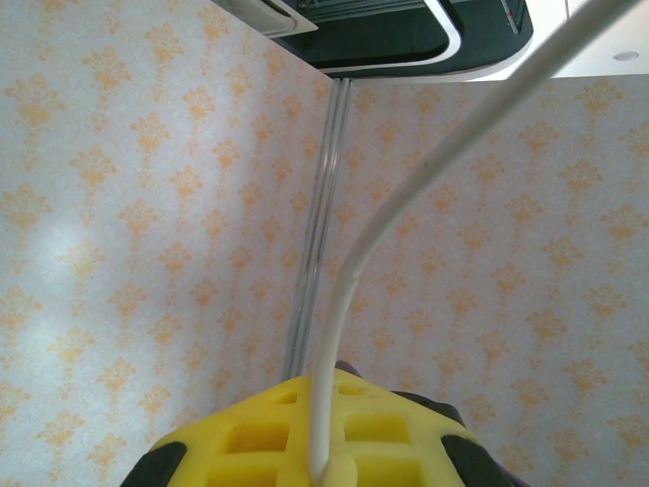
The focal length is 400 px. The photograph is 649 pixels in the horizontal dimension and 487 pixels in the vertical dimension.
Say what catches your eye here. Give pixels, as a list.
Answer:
- white cable [322, 406]

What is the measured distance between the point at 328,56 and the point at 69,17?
342.8cm

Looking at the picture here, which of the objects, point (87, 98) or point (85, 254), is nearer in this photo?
point (87, 98)

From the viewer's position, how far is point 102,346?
1.895 feet

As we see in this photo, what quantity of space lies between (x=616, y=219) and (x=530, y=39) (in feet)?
8.940

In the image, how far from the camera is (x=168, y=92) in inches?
22.82

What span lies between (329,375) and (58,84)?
54.7cm

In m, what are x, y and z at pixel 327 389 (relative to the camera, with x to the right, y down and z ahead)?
(0.001, 0.026, 0.071)

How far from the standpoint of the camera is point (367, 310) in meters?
0.852

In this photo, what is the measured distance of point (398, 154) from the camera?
81.5 cm

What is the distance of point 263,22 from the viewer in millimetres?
3151

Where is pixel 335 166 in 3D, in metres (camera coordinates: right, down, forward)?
(0.034, -0.172, 0.884)

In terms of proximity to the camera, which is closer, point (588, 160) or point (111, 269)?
point (111, 269)

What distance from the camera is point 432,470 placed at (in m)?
0.055

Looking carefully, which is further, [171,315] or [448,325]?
[448,325]

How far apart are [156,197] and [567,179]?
0.651m

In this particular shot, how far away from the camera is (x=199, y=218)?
66.8 cm

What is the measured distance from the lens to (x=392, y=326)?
0.820 m
